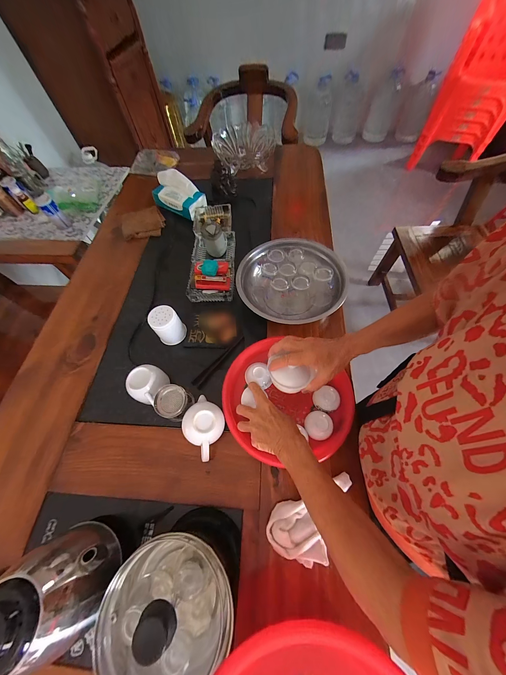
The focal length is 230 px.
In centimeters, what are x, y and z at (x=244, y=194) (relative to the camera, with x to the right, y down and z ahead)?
(-2.9, -51.4, 82.4)

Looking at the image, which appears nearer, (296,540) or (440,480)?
(440,480)

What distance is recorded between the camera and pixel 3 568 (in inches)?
15.10

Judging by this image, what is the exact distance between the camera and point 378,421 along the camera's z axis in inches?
14.56

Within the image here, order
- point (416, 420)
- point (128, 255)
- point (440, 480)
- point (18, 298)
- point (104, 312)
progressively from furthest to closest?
point (18, 298) > point (128, 255) > point (104, 312) > point (416, 420) > point (440, 480)

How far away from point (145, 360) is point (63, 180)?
1344mm

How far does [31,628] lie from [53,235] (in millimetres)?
1262

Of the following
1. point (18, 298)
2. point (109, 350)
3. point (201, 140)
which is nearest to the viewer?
point (109, 350)

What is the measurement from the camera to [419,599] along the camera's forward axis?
0.176 meters

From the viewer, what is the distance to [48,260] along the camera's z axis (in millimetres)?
855

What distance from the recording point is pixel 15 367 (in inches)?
40.90

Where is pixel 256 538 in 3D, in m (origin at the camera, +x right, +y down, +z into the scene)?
(0.006, 0.337, 0.381)

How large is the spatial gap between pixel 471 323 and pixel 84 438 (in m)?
0.666

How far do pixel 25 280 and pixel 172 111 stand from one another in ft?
5.432

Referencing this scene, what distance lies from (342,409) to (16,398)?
708 millimetres

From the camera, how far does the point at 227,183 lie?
2.570ft

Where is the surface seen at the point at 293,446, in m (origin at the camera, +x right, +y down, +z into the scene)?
(0.060, 0.162, 0.339)

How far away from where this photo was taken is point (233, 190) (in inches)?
31.16

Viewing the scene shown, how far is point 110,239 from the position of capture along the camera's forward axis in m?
0.718

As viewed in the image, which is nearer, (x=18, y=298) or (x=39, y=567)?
(x=39, y=567)

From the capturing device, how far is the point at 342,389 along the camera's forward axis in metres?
0.456

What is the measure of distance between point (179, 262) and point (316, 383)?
1.924 feet

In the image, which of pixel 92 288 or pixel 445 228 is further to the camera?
pixel 445 228
